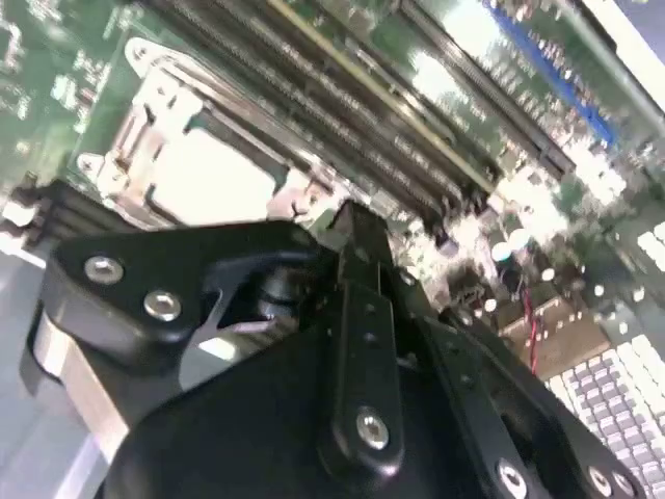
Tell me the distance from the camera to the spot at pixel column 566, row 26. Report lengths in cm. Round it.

Approx. 7 cm.

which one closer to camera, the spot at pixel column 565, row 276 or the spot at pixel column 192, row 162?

The spot at pixel column 192, row 162.

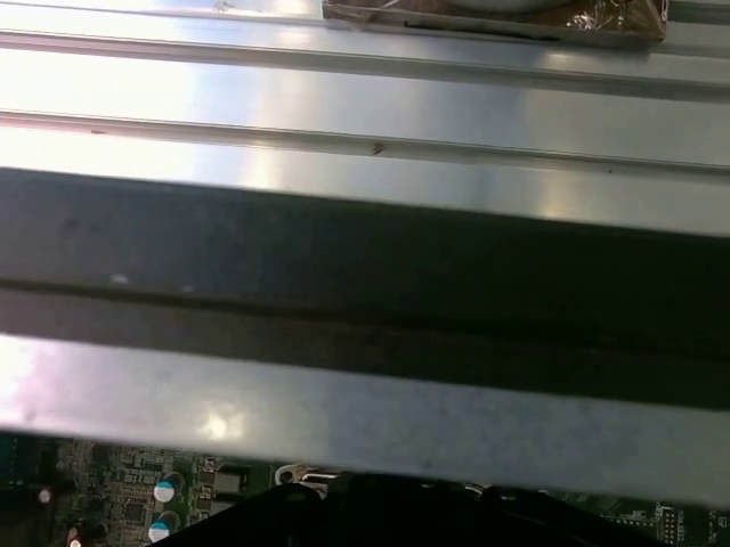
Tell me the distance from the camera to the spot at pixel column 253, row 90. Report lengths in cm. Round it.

Approx. 22 cm.

